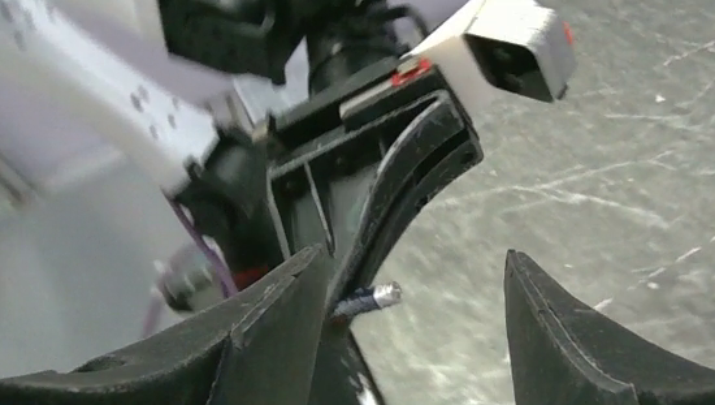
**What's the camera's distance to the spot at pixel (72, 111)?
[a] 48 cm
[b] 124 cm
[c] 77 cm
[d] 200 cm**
a

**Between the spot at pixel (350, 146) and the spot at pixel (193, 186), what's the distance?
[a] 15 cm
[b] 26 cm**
b

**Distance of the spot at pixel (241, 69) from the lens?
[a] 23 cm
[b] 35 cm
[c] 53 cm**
b

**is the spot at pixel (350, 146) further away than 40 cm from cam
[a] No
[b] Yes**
a

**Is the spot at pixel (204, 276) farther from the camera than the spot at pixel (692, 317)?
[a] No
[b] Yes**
b

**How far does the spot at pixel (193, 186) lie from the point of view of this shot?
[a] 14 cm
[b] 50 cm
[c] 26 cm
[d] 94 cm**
b

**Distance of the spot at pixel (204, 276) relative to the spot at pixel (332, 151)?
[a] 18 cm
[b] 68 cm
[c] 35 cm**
c

